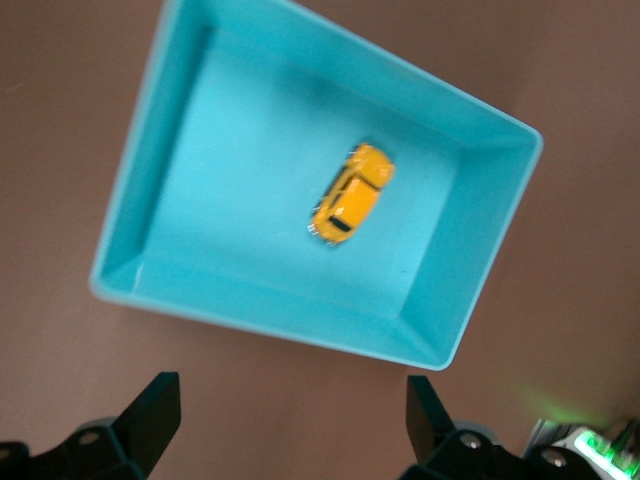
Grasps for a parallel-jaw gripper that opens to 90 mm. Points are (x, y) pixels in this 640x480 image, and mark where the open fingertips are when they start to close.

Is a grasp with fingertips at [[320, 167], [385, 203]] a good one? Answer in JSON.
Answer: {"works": true}

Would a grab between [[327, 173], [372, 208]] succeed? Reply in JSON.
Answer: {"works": true}

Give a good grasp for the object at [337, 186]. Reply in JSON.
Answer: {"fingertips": [[323, 175], [376, 207]]}

